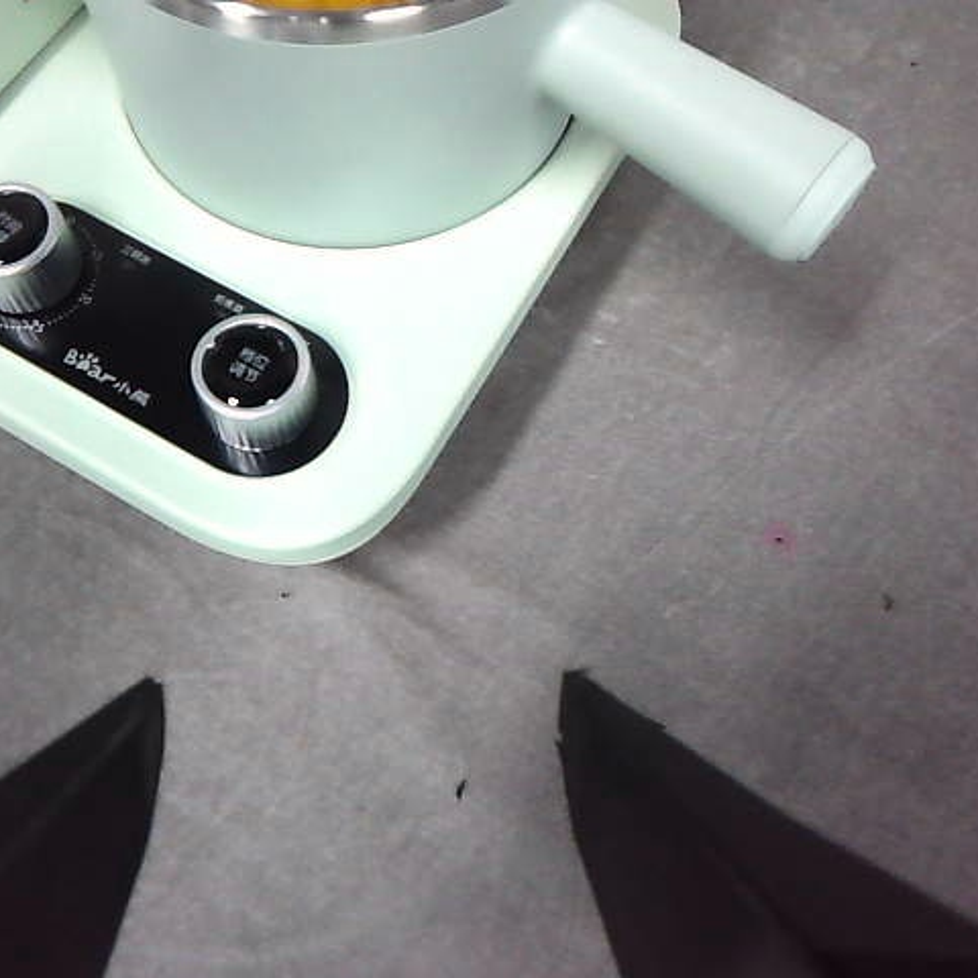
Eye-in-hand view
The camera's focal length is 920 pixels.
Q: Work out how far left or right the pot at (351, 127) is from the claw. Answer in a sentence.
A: The side-to-side move that centers the gripper on the pot is 0.2 centimeters left.
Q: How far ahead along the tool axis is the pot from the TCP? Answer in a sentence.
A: Counting only the direction the gripper points, the pot is ahead of the jaw tips by 15.0 centimeters.
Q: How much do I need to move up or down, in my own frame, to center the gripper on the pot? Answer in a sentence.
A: To line the gripper up with the pot in its own frame, it must move 7.3 centimeters up.
